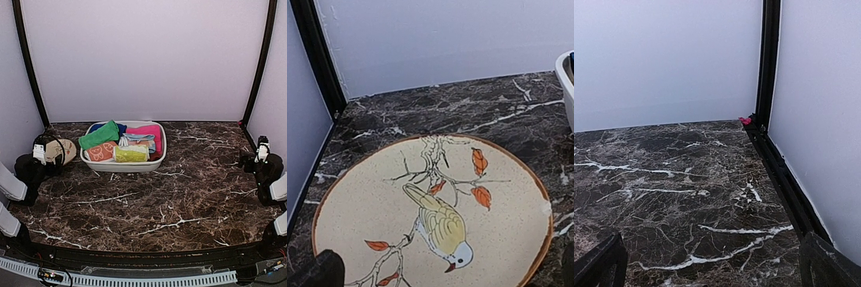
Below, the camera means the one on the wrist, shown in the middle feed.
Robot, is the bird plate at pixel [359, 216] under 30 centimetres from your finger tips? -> Yes
